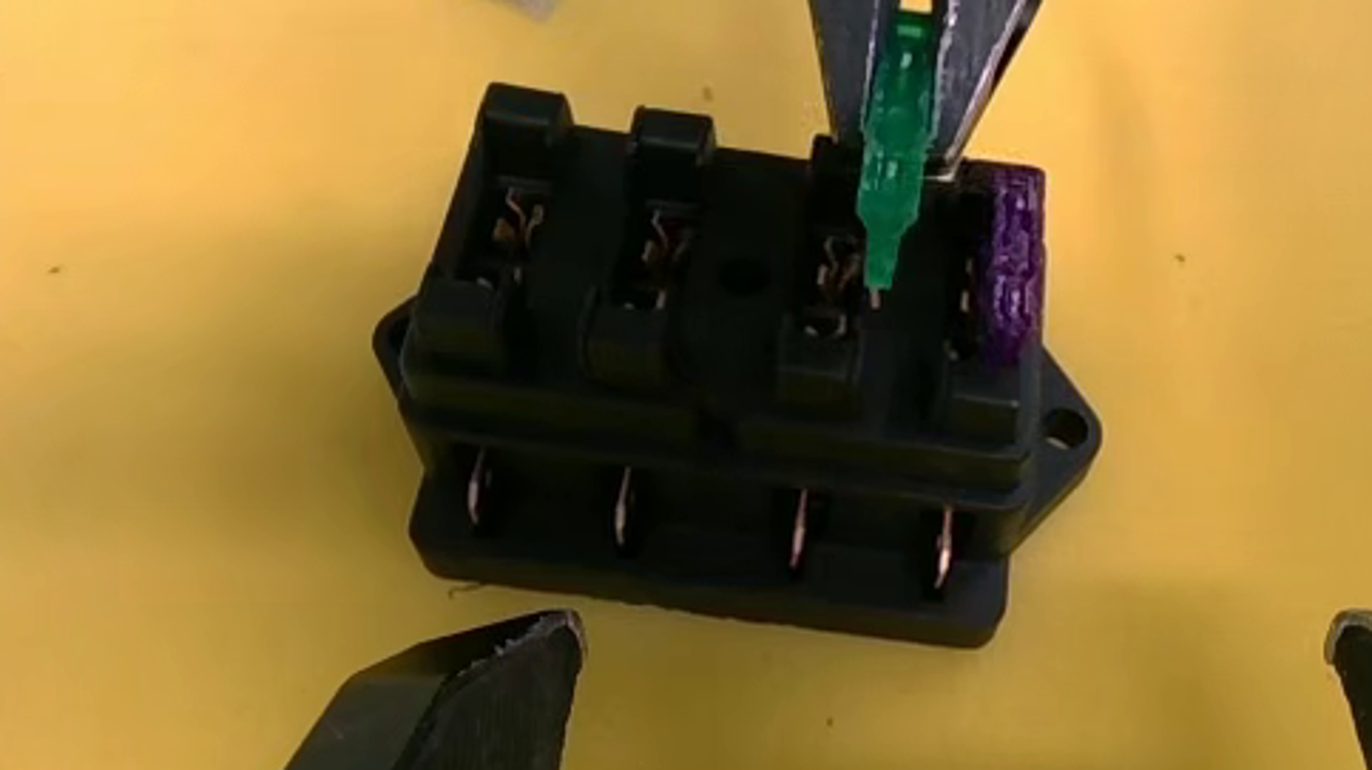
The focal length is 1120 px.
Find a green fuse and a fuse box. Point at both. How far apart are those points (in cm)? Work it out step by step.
Green fuse: at (899, 129), depth ≈ 9.1 cm
Fuse box: at (734, 402), depth ≈ 10.6 cm
Offset in the image plane ≈ 2.5 cm
Depth offset = 10.6 - 9.1 = 1.5 cm
Straight-line distance = √(offset in the image plane² + depth offset²) = √(2.5² + 1.5²) = 2.9 cm
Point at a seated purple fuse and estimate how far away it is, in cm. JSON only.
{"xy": [1006, 259], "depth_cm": 10.7}
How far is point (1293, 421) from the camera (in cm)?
14.6
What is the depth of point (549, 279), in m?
0.11
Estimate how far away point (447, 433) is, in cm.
11.0
